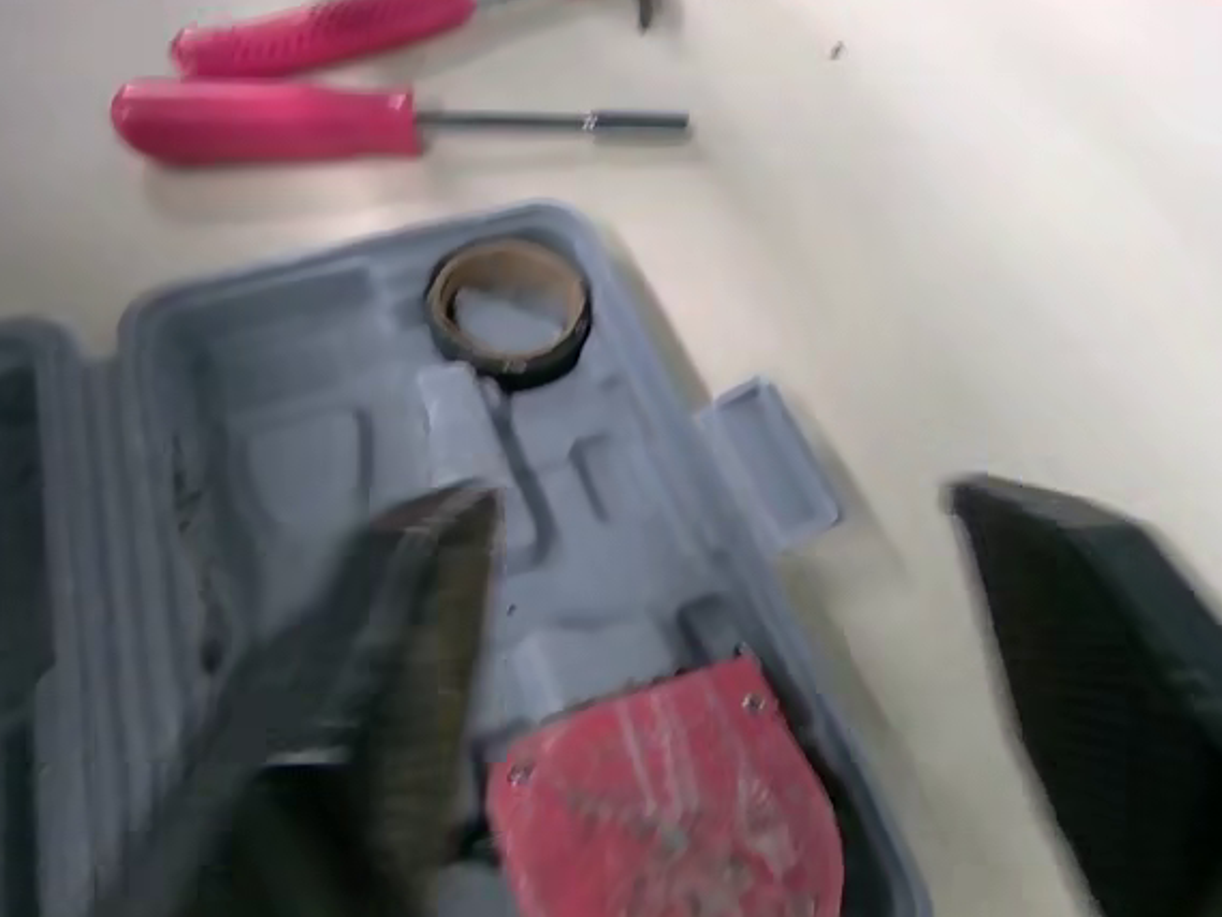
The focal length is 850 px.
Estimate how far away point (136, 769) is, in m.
0.152
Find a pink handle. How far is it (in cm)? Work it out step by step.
Pixel: (383, 18)
Opposite edges: (176, 64), (476, 1)
Size in the image = sqrt((476 - 176)^2 + (64 - 1)^2) = 307 px
Physical size ≈ 9.6 cm
Distance = focal length * physical size / size in the image = 850 * 9.6 / 307 = 26.6 cm
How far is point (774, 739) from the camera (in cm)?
15.9
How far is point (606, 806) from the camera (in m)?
0.151
